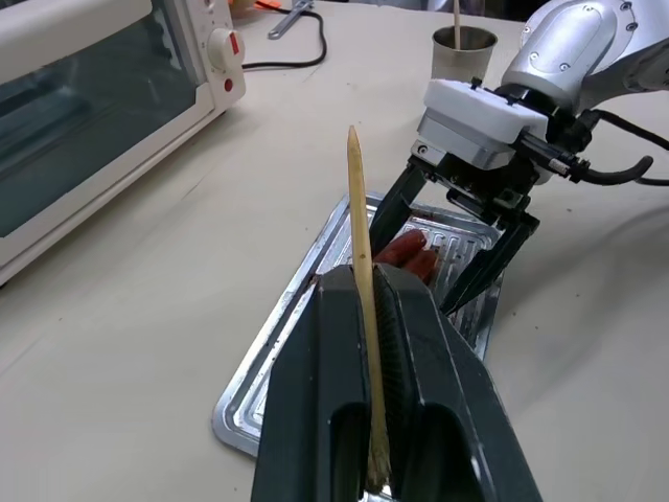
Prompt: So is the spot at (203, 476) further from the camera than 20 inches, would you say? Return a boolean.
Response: False

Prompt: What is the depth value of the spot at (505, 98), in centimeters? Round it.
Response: 22 centimeters

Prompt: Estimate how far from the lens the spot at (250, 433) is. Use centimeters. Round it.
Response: 23 centimeters

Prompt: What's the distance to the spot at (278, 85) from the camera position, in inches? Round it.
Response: 20 inches

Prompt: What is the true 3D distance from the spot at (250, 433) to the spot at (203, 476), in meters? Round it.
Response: 0.03 meters

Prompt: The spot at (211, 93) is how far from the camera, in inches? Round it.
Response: 16 inches

